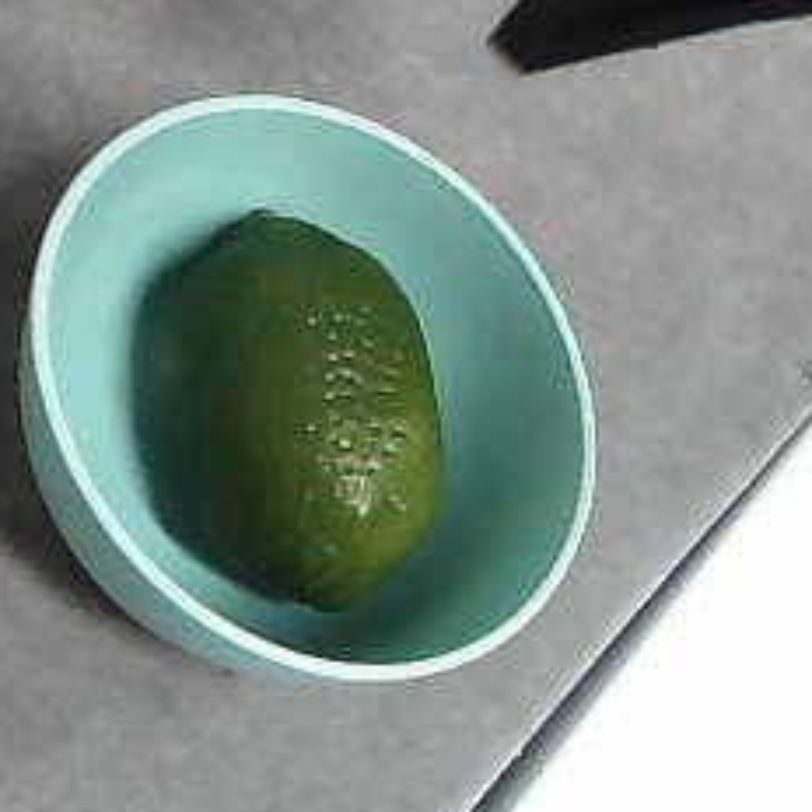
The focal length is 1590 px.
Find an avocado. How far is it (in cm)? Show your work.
Position in the image: (288, 404)
Opposite edges: (290, 217), (301, 602)
Size in pixels = sqrt((301 - 290)^2 + (602 - 217)^2) = 385 px
Actual size ≈ 7.9 cm
Distance = focal length * actual size / size in pixels = 1590 * 7.9 / 385 = 32.6 cm
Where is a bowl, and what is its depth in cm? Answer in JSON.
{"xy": [110, 243], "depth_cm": 31.9}
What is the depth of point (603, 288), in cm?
41.8
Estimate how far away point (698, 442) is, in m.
0.42
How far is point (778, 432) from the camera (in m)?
0.43
